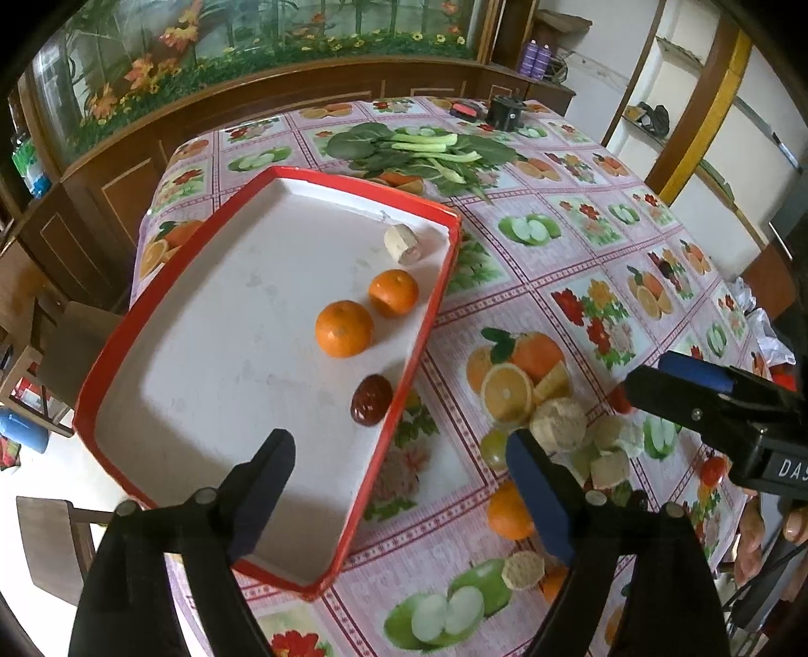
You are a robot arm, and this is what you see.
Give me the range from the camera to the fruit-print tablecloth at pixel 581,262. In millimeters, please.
about 281 mm
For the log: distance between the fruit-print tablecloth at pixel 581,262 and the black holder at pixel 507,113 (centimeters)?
about 34 cm
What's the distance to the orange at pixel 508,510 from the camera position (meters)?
about 0.15 m
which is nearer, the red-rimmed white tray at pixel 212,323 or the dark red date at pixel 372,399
the dark red date
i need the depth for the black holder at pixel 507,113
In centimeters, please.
about 40 cm
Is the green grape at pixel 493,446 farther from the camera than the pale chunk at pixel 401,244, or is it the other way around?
the pale chunk
